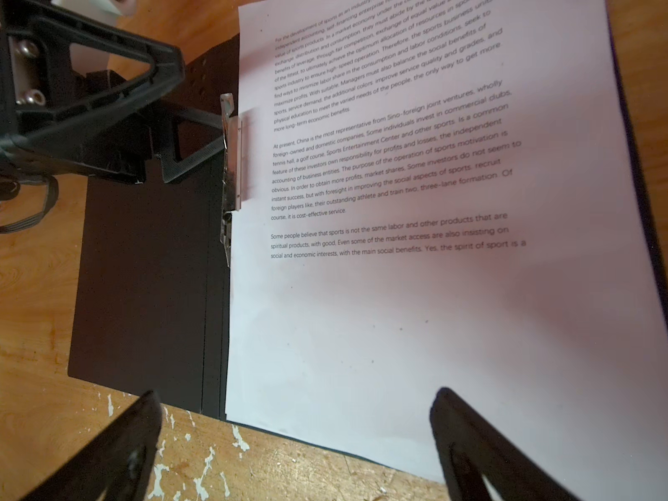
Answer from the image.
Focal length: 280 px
**Question:** Please report the distance between the lens and the point at (563, 269).
A) 39 mm
B) 73 mm
C) 137 mm
**Answer:** C

**Question:** The point at (551, 292) is less than 200 mm from camera, true?
A) No
B) Yes
**Answer:** B

**Question:** Say the depth of the point at (374, 304).
A) 274 mm
B) 167 mm
C) 449 mm
**Answer:** B

